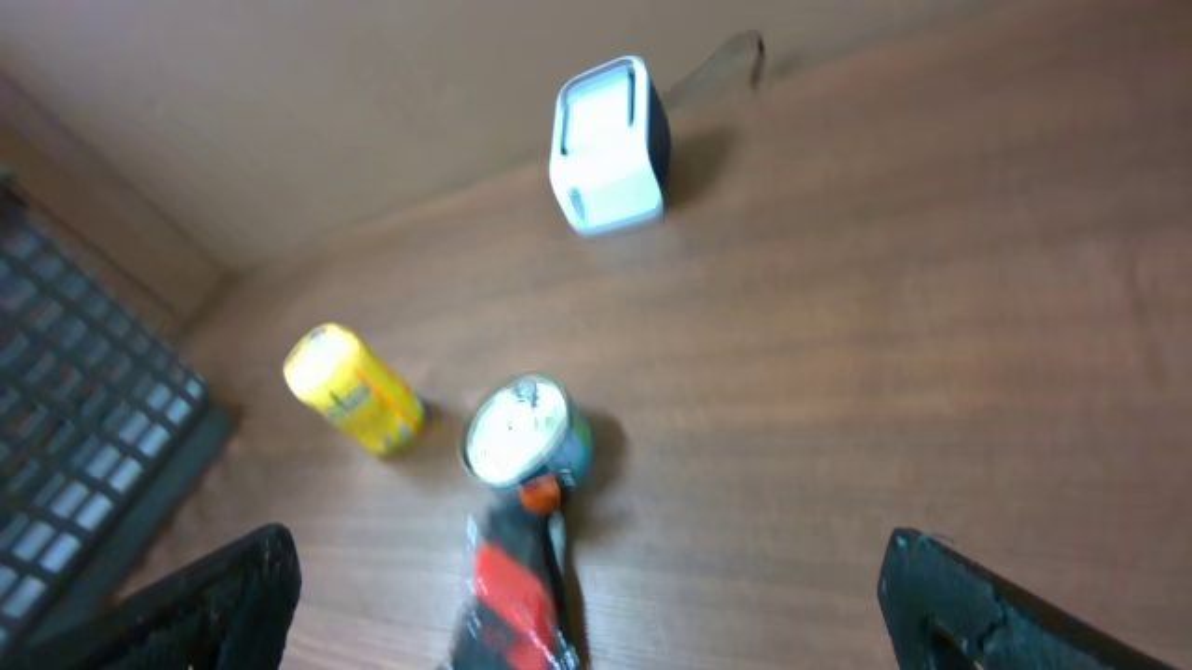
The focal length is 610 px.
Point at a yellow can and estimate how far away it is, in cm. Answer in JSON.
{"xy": [341, 380], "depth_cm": 40.4}
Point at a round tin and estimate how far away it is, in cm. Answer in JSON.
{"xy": [528, 438], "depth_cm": 34.8}
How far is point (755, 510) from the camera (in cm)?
28.8
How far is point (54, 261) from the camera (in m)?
0.50
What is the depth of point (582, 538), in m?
0.32
